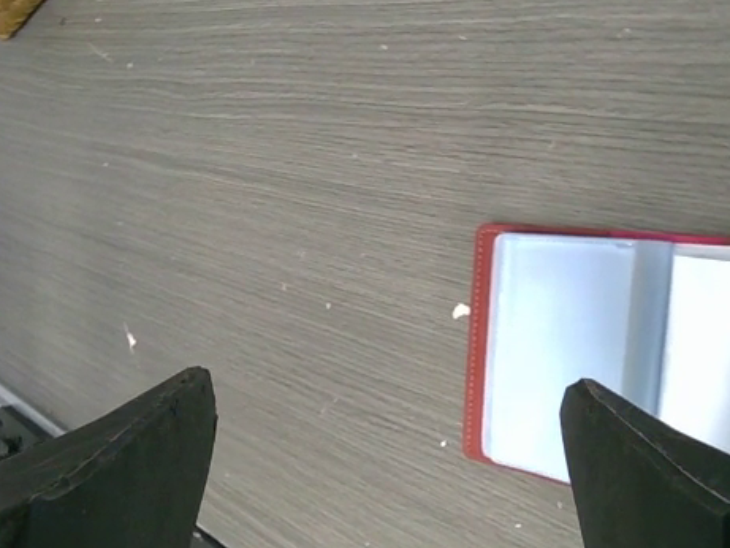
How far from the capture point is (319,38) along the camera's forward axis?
14.16 inches

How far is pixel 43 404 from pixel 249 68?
0.37 m

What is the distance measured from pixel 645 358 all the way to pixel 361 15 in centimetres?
21.2

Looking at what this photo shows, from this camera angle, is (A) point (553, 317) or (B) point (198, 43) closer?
(A) point (553, 317)

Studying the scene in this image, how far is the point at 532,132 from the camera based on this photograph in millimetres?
281

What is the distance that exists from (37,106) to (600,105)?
0.47m

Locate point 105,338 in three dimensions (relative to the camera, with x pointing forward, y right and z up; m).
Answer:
(0.518, -0.193, -0.048)

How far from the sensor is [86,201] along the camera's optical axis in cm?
52.6

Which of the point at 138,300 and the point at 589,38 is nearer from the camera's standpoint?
the point at 589,38

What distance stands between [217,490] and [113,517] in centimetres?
35.7

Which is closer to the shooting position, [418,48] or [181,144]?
[418,48]

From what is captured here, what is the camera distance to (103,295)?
0.52 m

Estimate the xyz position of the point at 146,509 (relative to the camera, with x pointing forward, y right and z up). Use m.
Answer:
(0.108, -0.034, -0.037)

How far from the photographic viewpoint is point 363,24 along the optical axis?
340 mm

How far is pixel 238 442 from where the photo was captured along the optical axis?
418 millimetres

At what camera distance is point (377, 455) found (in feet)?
1.12

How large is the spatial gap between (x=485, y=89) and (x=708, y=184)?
0.337 ft

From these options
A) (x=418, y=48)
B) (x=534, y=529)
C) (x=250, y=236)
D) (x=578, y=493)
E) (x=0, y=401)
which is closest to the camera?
(x=578, y=493)

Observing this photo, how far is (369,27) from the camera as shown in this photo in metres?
0.34

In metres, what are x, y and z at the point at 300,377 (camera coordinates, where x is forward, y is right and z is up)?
(0.379, -0.035, -0.058)

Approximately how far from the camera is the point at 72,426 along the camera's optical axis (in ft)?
1.84

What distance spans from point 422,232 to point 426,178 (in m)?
0.03

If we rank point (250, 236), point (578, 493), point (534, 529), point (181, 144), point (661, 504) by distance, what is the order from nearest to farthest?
point (661, 504), point (578, 493), point (534, 529), point (250, 236), point (181, 144)
